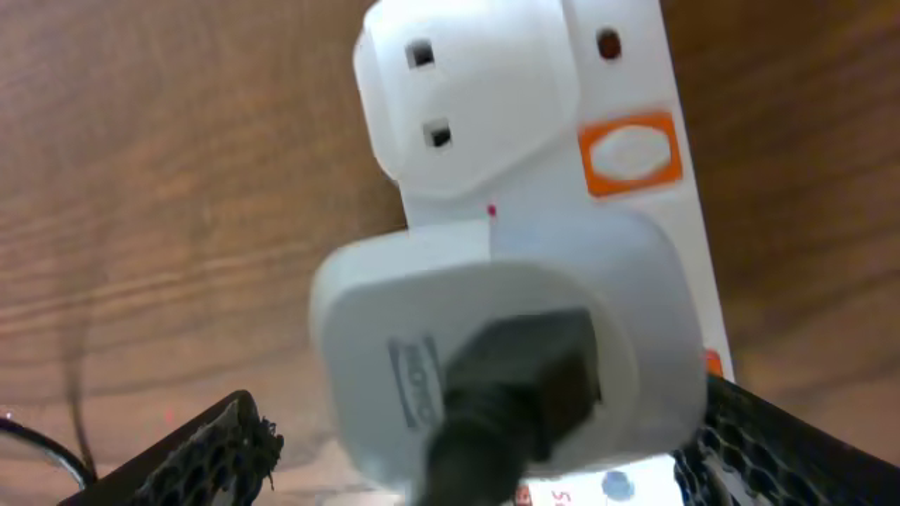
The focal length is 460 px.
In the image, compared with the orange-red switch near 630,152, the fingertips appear lower.
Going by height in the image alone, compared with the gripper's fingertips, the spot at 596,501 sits lower.
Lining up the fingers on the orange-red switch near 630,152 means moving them 3.9 centimeters right and 5.0 centimeters up.
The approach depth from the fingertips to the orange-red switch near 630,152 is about 2.5 centimeters.
